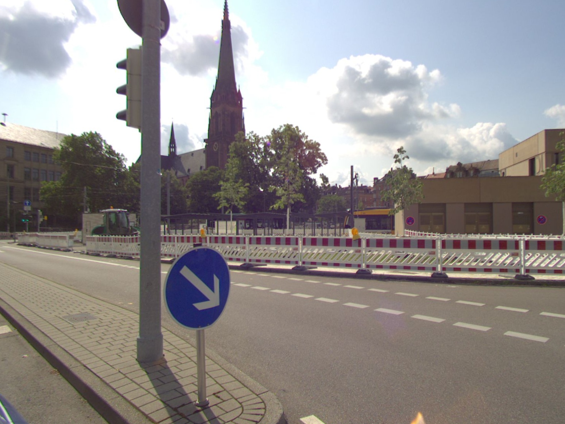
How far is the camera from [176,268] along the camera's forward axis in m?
14.8

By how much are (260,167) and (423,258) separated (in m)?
61.6

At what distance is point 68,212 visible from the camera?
78.4 metres

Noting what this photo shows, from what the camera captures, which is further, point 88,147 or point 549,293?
point 88,147

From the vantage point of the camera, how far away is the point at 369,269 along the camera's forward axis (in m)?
12.8

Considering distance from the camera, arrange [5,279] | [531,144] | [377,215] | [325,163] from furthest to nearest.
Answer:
[325,163]
[377,215]
[531,144]
[5,279]

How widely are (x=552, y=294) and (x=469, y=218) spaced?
61.6 ft

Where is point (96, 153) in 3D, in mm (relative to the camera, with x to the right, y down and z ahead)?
(-37358, -11501, 79557)

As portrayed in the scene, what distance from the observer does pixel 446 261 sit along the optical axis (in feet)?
54.5

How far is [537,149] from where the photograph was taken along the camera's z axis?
25389mm

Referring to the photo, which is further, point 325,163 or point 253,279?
point 325,163

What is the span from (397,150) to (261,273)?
1083cm

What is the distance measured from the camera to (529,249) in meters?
9.90

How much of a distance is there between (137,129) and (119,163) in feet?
277

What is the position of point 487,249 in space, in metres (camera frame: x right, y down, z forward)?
(5.62, 0.99, 10.16)

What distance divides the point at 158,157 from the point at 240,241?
397 inches

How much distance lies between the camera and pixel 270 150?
72.8 m

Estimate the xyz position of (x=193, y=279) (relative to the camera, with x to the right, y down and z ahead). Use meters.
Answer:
(-2.56, 1.89, 11.19)

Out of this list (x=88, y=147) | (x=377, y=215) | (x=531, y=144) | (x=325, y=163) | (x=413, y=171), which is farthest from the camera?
(x=88, y=147)

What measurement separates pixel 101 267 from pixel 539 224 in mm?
25132

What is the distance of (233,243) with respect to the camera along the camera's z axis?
14.1 metres

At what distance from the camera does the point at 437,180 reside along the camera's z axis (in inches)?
1008

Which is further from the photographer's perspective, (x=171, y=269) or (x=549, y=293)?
(x=171, y=269)
